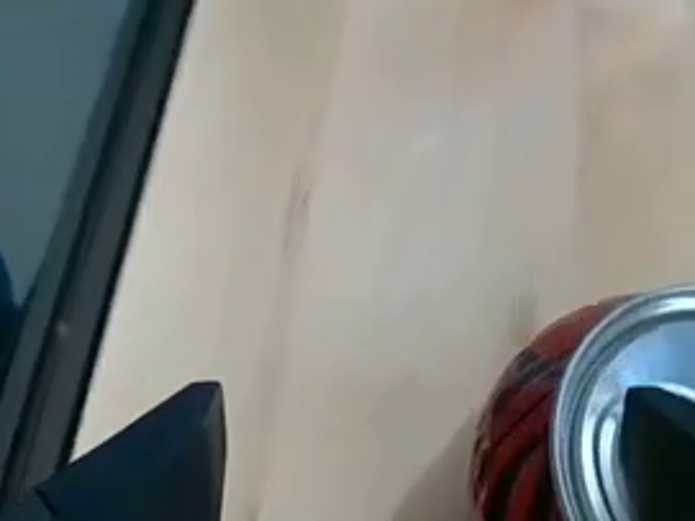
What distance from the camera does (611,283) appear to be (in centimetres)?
25.6

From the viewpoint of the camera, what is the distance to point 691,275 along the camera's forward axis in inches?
10.24

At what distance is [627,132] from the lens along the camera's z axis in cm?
28.2

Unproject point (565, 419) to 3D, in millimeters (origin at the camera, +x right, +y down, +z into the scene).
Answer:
(30, 22, 112)

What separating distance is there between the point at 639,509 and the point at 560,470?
0.038ft

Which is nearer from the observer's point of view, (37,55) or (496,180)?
(496,180)

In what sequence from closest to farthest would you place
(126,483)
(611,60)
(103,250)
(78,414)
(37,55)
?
(126,483), (78,414), (103,250), (611,60), (37,55)

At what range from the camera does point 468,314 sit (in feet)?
0.810

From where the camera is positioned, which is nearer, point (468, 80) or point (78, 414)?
point (78, 414)

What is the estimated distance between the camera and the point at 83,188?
25.1cm

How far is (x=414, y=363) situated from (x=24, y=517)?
0.574 feet

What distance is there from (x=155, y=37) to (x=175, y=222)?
71 mm

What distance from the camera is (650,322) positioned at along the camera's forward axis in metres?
0.119

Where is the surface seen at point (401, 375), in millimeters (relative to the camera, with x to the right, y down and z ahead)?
(15, 33, 236)

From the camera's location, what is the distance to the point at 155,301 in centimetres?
23.9

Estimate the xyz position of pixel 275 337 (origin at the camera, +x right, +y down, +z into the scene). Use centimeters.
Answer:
(-2.0, 2.2, 23.8)

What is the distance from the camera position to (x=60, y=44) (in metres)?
1.244

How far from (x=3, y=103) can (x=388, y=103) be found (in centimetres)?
105.2

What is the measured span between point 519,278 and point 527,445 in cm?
13.9

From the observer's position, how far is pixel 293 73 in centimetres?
28.0

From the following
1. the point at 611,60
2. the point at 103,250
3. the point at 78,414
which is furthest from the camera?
the point at 611,60

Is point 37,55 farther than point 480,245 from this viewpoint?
Yes
